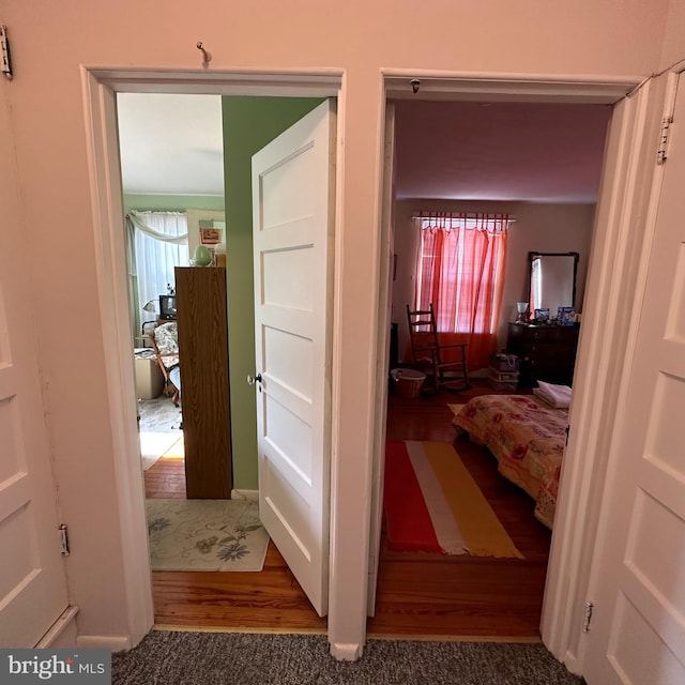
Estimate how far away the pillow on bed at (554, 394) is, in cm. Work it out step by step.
Edge pixels: (533, 392), (571, 398)
Actual size ≈ 33.2 cm
Size in the image = √((571 − 533)² + (398 − 392)²) = 38 px
Focal length ≈ 360 px
Depth = focal length × actual size ÷ size in the image = 360 × 33.2 ÷ 38 = 314.5 cm
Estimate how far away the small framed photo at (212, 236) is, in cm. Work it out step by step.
Edge pixels: (200, 236), (222, 236)
Actual size ≈ 14.2 cm
Size in the image = 222 − 200 = 22 px
Depth = focal length × actual size ÷ size in the image = 360 × 14.2 ÷ 22 = 232.4 cm
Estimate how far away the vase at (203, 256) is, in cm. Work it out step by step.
Edge pixels: (202, 245), (202, 267)
Actual size ≈ 13.3 cm
Size in the image = 267 − 245 = 22 px
Depth = focal length × actual size ÷ size in the image = 360 × 13.3 ÷ 22 = 217.6 cm
